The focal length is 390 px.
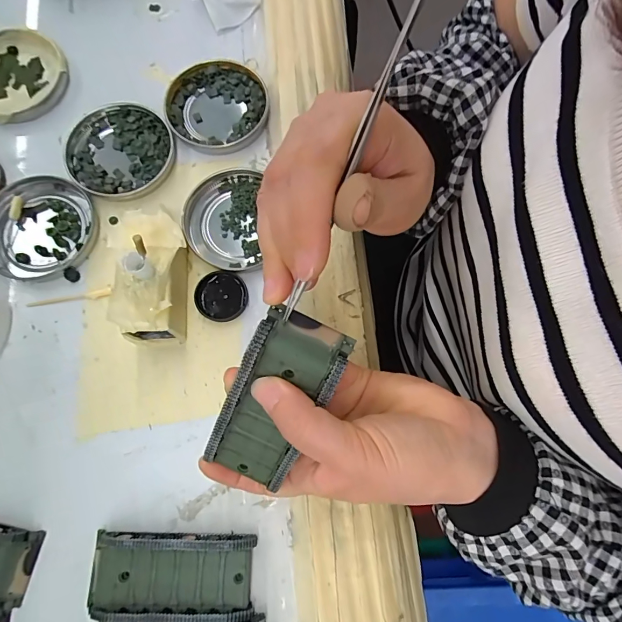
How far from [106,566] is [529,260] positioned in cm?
28.7

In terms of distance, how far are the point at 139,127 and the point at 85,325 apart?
0.523 feet

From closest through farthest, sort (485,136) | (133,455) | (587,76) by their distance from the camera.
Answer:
(587,76), (485,136), (133,455)

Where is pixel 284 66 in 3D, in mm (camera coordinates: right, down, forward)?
(-20, -196, 329)

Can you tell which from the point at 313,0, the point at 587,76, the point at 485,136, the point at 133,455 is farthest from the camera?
the point at 313,0

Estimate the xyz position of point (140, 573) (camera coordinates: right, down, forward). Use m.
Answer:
(-0.099, 0.155, 0.220)

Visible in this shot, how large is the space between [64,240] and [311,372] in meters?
0.229

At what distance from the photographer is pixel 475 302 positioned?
0.742 ft

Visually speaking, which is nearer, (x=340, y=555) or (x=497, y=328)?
(x=497, y=328)

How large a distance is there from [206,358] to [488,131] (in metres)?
0.218

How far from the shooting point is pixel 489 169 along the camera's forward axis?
0.210 meters

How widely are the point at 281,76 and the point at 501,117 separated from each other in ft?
0.639

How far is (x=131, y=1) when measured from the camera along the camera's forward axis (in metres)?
0.353

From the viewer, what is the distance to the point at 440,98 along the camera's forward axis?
8.41 inches

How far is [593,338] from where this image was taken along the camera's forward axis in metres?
0.157

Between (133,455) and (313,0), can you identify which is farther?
(313,0)

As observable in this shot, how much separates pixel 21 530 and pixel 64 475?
0.035 metres

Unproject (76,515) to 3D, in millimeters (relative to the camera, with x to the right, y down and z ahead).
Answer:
(-147, 130, 242)

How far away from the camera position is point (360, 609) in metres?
0.214

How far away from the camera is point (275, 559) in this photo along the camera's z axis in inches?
9.04

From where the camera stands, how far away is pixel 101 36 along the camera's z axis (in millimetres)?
347

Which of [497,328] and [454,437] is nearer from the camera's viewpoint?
[454,437]

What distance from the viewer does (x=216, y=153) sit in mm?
310
